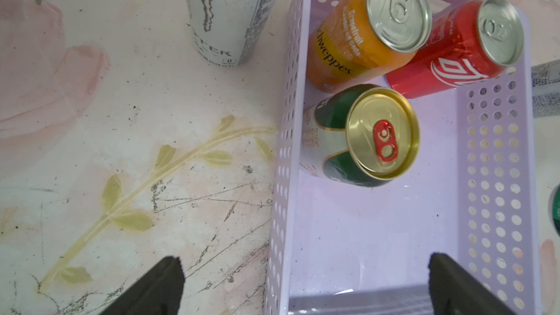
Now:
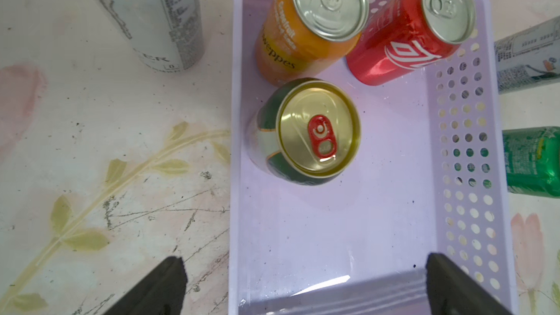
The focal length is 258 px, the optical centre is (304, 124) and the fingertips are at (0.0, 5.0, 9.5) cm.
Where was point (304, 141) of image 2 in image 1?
[368, 143]
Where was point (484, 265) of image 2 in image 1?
[508, 283]
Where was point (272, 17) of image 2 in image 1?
[339, 24]
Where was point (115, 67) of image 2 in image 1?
[172, 56]
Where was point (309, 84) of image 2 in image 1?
[376, 90]
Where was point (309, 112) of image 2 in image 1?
[375, 117]
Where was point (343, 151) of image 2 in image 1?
[402, 157]
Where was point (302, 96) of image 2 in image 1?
[369, 101]
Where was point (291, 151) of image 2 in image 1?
[357, 151]
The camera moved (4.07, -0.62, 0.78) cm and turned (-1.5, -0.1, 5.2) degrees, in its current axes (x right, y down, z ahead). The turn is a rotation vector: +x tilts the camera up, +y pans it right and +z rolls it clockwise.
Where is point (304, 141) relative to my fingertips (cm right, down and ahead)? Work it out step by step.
In image 1: (368, 143)
Lens distortion: small
With the camera's turn undone = (368, 143) rotated by (1.5, 0.1, -5.2) degrees = (370, 130)
Disparity in x = 370 - 304 = 66 px
Pixels from centre = 370 - 304 = 66 px
Depth = (focal length · move right - pixels from centre · move ahead) / disparity = (258 · 4.07 - 66 · 0.78) / 66 = (1050.06 - 51.48) / 66 = 998.58 / 66 = 15.1 cm
Right of the camera = (x - centre x) · depth / focal length = (304 - 304) · 15.1 / 258 = 0.0 cm
Down from the camera = (y - centre y) · depth / focal length = (141 - 124) · 15.1 / 258 = 1.0 cm
Offset = (right, down, depth) - fingertips = (0.0, 1.0, 15.1) - (0.0, 5.0, 9.5) = (0.0, -4.0, 5.6) cm
Is that point where the fingertips would close? no
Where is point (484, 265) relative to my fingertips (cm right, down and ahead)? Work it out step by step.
In image 1: (508, 283)
Lens distortion: small
With the camera's turn undone = (508, 283) rotated by (1.5, 0.1, -5.2) degrees = (519, 255)
Disparity in x = 519 - 484 = 35 px
Pixels from centre = 519 - 304 = 215 px
Depth = (focal length · move right - pixels from centre · move ahead) / disparity = (258 · 4.07 - 215 · 0.78) / 35 = (1050.06 - 167.7) / 35 = 882.36 / 35 = 25.2 cm
Right of the camera ≈ 17.6 cm
Down from the camera ≈ 12.9 cm
Offset = (right, down, depth) - fingertips = (17.6, 12.9, 25.2) - (0.0, 5.0, 9.5) = (17.6, 7.9, 15.7) cm
Is that point where the fingertips would close? no
